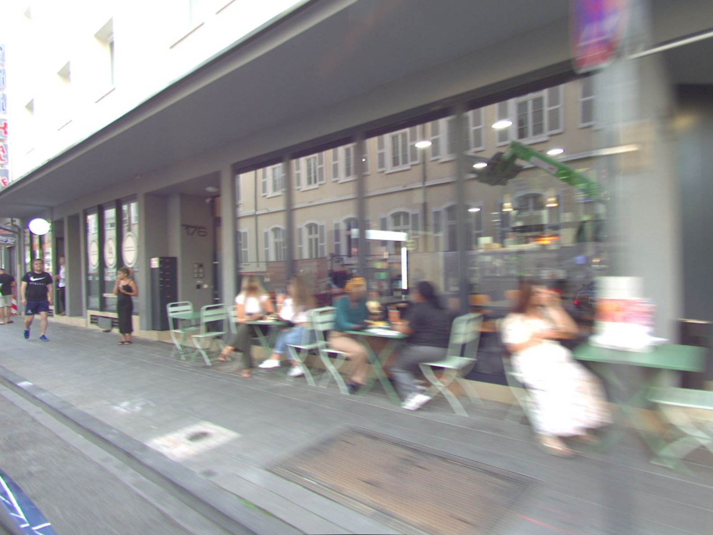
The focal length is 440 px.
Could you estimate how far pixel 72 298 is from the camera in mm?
13089

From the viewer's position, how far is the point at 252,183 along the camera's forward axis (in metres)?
7.71

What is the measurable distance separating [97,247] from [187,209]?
3454 mm

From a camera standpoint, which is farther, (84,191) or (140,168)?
(84,191)

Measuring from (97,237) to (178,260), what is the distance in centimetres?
321

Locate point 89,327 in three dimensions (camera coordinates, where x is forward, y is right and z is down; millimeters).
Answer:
(11983, -7169, 1581)

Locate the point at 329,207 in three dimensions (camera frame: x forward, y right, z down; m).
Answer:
(9.87, -0.60, -1.29)

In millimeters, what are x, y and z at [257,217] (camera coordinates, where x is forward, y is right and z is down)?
(7737, -1706, -845)

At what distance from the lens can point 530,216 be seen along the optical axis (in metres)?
15.9

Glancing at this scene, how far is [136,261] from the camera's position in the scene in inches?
396

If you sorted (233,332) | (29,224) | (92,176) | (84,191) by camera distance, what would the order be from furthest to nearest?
(29,224), (84,191), (92,176), (233,332)

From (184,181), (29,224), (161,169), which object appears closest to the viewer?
(184,181)

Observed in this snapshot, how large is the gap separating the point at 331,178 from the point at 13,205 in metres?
10.2

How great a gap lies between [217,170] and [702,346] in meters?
6.93

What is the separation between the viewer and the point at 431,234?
1218cm

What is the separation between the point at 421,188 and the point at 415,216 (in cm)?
93

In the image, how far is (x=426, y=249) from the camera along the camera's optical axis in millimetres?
12374

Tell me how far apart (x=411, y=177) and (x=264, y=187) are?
12.0 meters

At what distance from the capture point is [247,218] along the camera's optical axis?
7.58 meters

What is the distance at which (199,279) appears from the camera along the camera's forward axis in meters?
9.98

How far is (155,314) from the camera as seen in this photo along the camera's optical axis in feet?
31.2

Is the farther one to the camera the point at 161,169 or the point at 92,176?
the point at 92,176

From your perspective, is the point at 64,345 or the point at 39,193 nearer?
the point at 64,345
